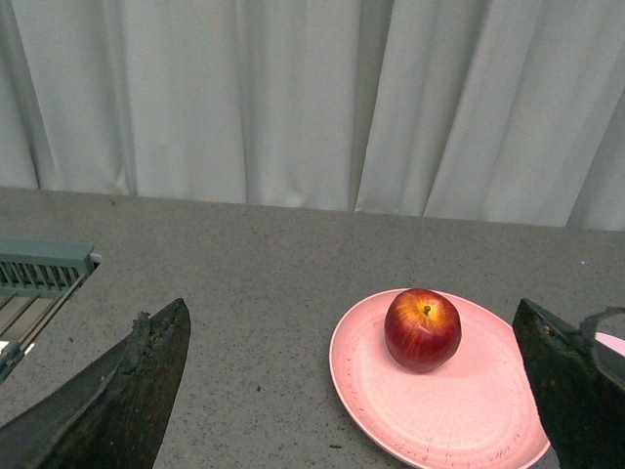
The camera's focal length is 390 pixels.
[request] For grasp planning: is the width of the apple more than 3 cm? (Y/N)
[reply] Y.
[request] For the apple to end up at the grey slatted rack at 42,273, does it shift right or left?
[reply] Left.
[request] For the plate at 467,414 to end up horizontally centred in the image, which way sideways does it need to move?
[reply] Left.
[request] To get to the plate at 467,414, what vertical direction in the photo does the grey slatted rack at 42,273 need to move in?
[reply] Down.
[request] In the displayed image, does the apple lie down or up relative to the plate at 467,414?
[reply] Up.
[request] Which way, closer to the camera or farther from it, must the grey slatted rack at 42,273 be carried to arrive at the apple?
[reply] Closer.
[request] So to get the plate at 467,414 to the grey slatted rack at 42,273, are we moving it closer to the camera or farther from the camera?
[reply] Farther.
